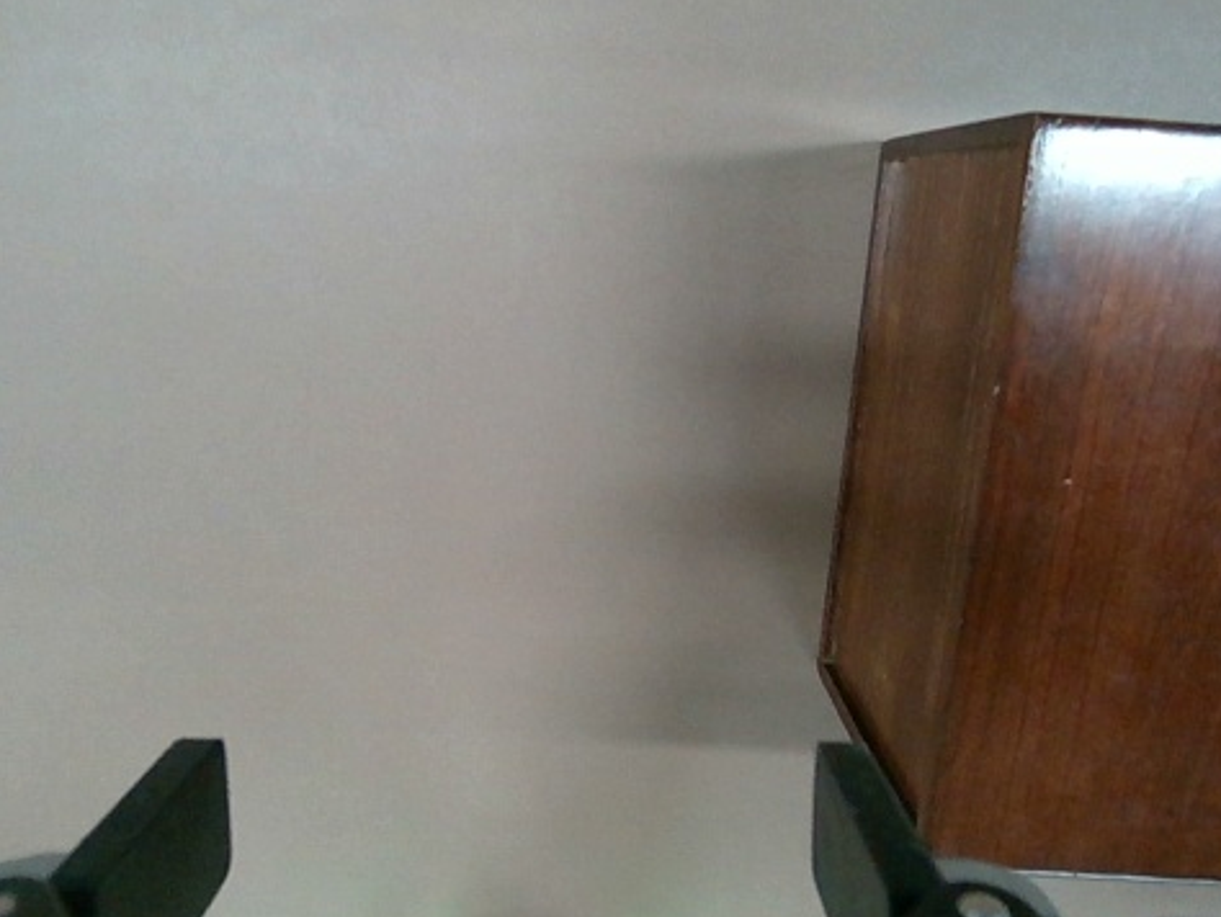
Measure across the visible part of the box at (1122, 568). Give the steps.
Real size ~ 34.0 cm
Opposite edges: (1101, 870), (1153, 125)
Size in the image = sqrt((1153 - 1101)**2 + (870 - 125)**2) = 747 px
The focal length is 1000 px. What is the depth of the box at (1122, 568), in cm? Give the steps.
Distance from the camera = focal length * real size / size in the image = 1000 * 34.0 / 747 = 45.5 cm
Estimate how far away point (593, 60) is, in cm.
59.6
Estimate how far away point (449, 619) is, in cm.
66.9
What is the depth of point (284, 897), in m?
0.712
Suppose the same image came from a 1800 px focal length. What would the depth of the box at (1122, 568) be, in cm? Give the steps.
Distance from the camera = focal length * real size / size in the image = 1800 * 34.0 / 747 = 81.9 cm
